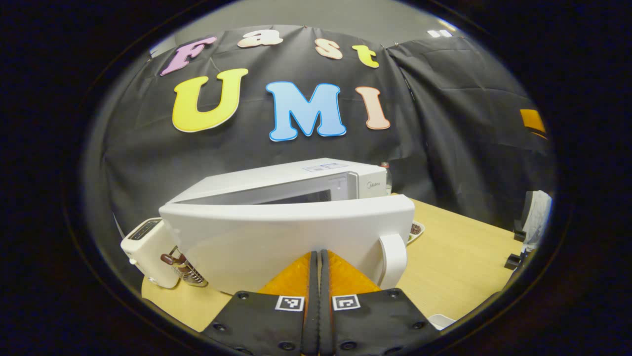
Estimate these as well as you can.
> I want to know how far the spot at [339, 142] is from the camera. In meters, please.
0.701 m.
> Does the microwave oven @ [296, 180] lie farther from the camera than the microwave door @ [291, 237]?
yes
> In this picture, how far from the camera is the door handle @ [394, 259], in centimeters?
11.7 cm or so.
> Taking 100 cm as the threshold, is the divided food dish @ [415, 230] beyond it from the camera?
no
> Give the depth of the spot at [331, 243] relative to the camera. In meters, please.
The depth is 0.141 m.
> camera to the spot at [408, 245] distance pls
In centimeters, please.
About 38.5 cm.
